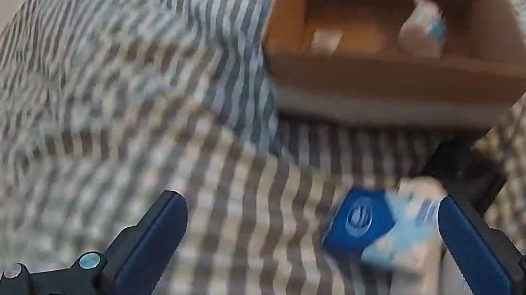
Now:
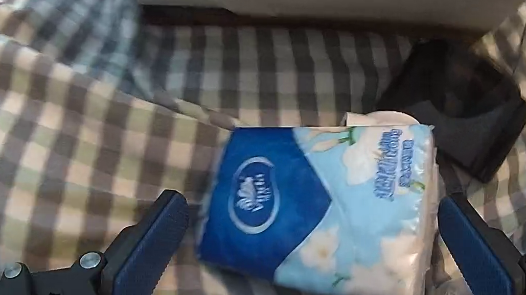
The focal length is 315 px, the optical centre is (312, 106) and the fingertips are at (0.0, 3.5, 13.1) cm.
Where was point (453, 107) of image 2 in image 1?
[460, 177]
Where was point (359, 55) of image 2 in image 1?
[408, 147]
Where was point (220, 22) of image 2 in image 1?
[327, 123]
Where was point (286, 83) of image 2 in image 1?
[367, 163]
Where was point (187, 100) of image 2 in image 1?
[314, 168]
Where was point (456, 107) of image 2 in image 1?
[461, 177]
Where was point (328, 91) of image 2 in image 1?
[390, 167]
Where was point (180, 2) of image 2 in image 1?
[307, 112]
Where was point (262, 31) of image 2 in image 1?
[352, 131]
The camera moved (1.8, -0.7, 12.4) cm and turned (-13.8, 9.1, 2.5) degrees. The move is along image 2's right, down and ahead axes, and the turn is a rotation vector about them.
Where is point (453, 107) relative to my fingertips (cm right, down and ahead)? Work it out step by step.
Same point in image 1: (460, 177)
Lens distortion: too large to triangulate
Depth ≈ 13.9 cm
Right of the camera ≈ 6.7 cm
Down from the camera ≈ 0.1 cm
From the fingertips = (right, down, depth) − fingertips = (6.7, 0.1, 13.9) − (0.0, 3.5, 13.1) = (6.7, -3.4, 0.8) cm
Between the fingers? no
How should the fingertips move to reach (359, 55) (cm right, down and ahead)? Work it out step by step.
Same point in image 1: (408, 147)
Lens distortion: too large to triangulate
Depth ≈ 17.3 cm
Right of the camera = (x − centre x) × depth / focal length = (359 − 312) × 17.3 / 315 = 2.6 cm
Down from the camera = (y − centre y) × depth / focal length = (55 − 106) × 17.3 / 315 = -2.8 cm
From the fingertips = (right, down, depth) − fingertips = (2.6, -2.8, 17.3) − (0.0, 3.5, 13.1) = (2.6, -6.3, 4.2) cm
Between the fingers? no
